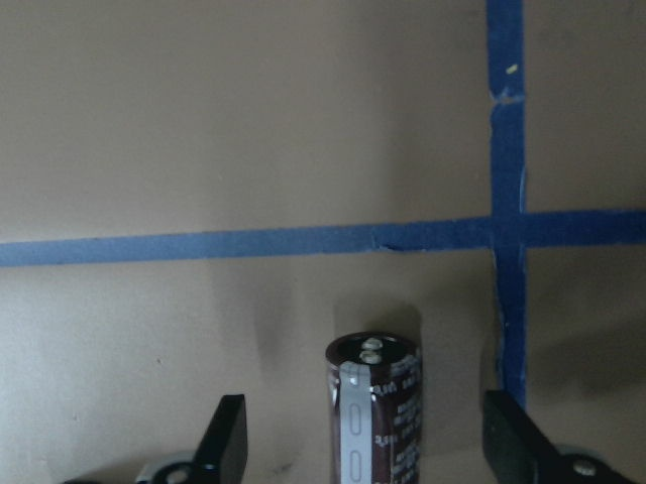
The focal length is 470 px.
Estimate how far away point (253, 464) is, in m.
0.185
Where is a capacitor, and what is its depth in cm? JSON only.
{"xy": [373, 367], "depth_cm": 13.7}
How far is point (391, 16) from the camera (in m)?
0.140
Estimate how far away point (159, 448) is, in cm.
19.4
